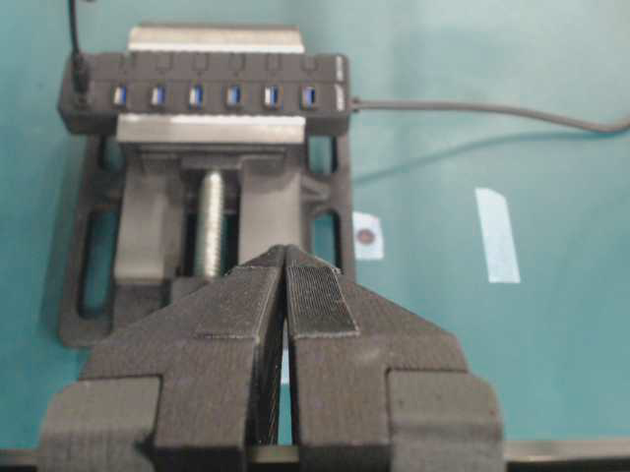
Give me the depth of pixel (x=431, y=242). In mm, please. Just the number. 368
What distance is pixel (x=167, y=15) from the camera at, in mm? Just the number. 438
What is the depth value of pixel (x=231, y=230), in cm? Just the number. 35.9
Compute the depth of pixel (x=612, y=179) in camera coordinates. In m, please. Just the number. 0.393
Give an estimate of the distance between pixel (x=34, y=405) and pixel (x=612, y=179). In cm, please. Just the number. 36.1
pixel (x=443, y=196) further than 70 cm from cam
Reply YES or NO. NO
